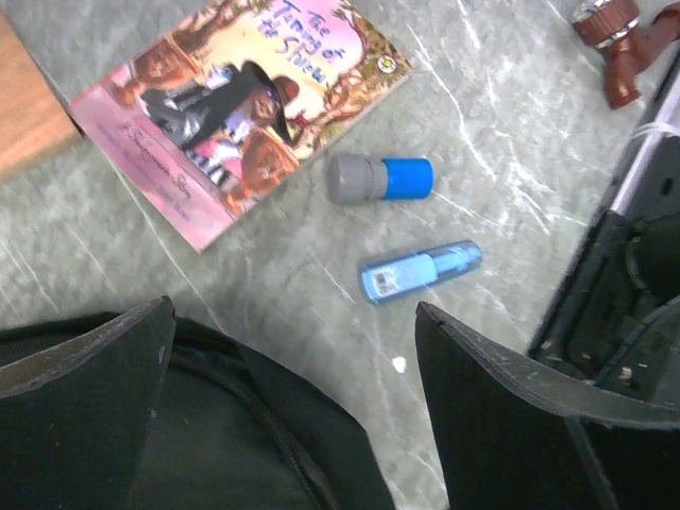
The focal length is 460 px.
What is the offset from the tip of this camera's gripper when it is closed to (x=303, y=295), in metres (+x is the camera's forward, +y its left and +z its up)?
(0.149, 0.009, -0.008)

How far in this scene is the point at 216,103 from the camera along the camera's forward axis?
0.985 ft

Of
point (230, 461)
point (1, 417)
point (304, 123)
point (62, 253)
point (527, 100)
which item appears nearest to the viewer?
point (1, 417)

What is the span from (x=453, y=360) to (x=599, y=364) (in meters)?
0.266

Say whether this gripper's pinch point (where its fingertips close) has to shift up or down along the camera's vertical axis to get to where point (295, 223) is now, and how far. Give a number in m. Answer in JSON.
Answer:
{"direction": "up", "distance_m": 0.039}

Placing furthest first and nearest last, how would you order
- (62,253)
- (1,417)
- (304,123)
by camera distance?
(304,123) > (62,253) > (1,417)

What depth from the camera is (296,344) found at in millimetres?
292

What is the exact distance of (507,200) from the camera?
0.339 meters

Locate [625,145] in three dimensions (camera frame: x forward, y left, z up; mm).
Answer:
(369, -222, 86)

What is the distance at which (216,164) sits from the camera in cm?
28.9

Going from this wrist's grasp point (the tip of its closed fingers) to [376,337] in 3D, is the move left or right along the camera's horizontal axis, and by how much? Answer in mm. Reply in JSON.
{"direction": "right", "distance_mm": 39}

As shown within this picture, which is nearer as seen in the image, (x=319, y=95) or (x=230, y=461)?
(x=230, y=461)

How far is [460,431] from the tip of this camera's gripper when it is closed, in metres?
0.064

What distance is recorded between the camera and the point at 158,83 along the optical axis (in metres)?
0.297

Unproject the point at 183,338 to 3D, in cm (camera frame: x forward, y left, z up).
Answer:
(23.5, 8.2, -4.4)

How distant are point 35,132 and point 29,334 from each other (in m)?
0.121

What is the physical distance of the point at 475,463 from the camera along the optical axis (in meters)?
0.097

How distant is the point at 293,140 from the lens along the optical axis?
303 millimetres

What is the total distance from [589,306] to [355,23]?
0.260 meters

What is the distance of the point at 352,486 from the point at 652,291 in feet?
0.834

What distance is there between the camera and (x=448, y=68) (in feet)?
1.138

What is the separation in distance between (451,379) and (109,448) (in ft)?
0.266

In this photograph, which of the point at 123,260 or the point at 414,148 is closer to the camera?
the point at 123,260

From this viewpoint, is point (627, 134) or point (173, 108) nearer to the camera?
point (173, 108)

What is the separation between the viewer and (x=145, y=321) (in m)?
0.121

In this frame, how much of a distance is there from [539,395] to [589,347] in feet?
0.940

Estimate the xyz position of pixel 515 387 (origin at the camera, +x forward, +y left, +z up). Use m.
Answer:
(0.083, -0.031, -0.023)
